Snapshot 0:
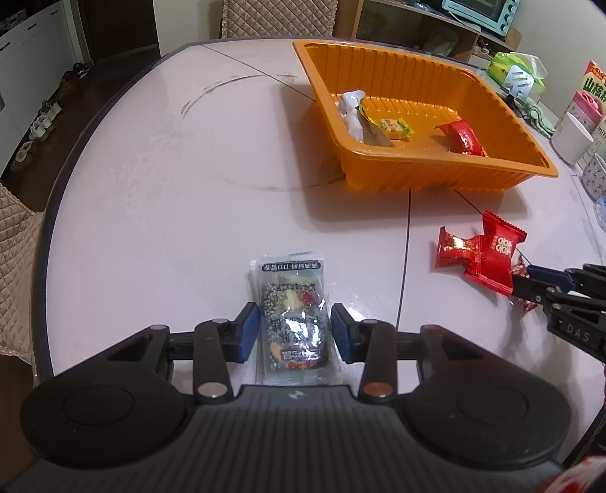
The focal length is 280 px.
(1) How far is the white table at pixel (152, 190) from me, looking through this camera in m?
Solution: 0.222m.
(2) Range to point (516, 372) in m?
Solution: 0.053m.
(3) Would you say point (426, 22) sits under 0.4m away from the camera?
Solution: No.
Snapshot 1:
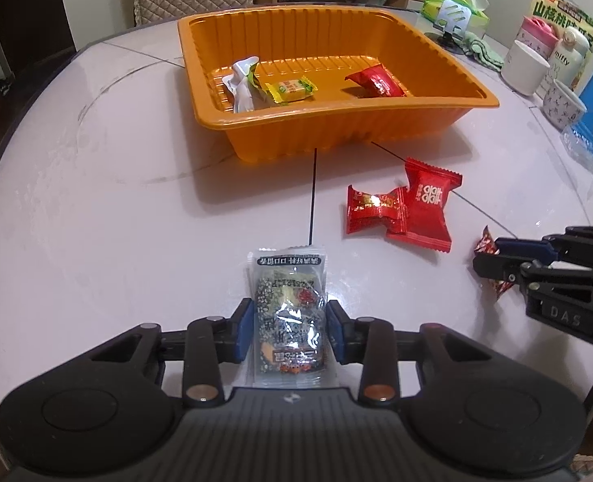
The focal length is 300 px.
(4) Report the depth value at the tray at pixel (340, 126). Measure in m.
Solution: 0.218m.
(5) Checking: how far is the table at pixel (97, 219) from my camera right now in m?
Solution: 0.195m.
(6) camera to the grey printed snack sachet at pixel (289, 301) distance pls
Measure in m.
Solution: 0.153m.
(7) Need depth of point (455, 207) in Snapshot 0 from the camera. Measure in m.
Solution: 0.246m.
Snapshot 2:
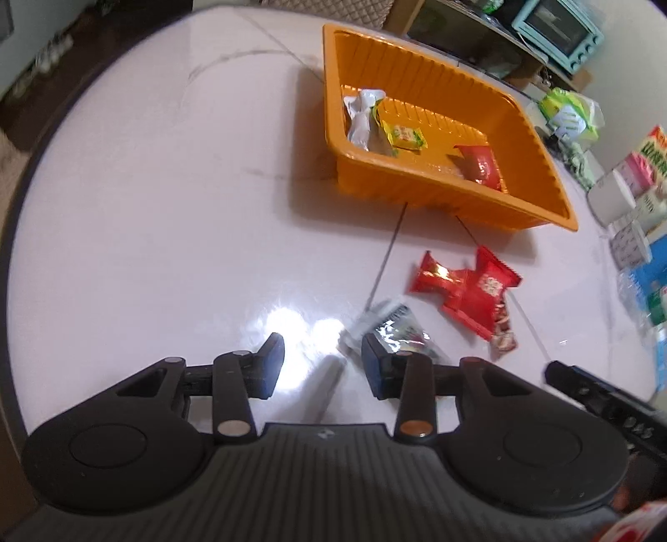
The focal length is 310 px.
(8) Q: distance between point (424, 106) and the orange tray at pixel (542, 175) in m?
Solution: 0.167m.
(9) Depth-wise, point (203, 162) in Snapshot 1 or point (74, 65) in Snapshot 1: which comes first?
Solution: Point (203, 162) in Snapshot 1.
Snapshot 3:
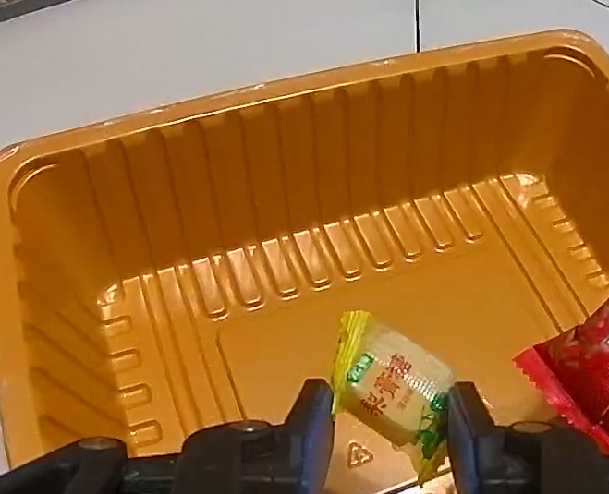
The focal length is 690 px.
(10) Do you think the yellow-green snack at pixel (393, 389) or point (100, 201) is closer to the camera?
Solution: The yellow-green snack at pixel (393, 389).
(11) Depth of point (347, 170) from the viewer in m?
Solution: 0.296m.
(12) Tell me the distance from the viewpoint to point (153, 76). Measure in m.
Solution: 0.374m.
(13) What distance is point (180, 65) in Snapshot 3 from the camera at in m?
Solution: 0.381m.
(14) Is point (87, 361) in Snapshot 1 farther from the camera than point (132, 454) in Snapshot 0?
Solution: Yes.
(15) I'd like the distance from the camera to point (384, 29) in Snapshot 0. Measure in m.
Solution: 1.087m.
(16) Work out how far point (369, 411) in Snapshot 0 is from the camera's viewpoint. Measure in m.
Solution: 0.053m.
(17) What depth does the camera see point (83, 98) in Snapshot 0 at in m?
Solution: 1.577m.
